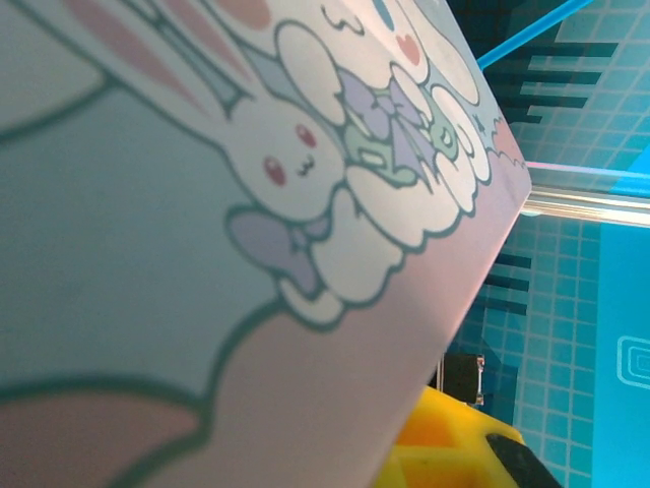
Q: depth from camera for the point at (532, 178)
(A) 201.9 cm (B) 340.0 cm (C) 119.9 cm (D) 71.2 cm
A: (D)
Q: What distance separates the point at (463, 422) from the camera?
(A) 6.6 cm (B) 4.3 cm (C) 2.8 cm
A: (A)
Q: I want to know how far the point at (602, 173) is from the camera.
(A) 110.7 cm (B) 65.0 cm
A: (B)
